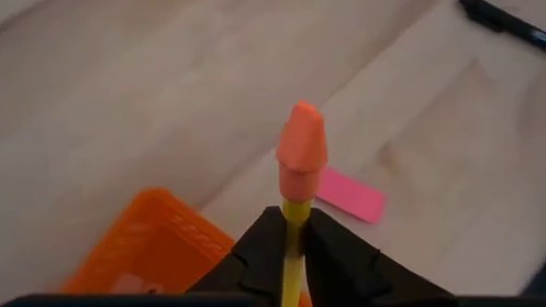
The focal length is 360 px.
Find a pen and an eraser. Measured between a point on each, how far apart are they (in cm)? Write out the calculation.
Pen: at (483, 12), depth ≈ 28.0 cm
Eraser: at (361, 200), depth ≈ 23.9 cm
Gap in the image plane ≈ 18.1 cm
Depth gap = 28.0 − 23.9 = 4.1 cm
Total distance = √(gap in the image plane² + depth gap²) = √(18.1² + 4.1²) = 18.6 cm
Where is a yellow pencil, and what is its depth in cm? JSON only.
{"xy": [302, 140], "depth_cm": 8.9}
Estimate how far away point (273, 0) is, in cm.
22.6
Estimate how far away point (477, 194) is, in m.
0.278
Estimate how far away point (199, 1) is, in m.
0.211
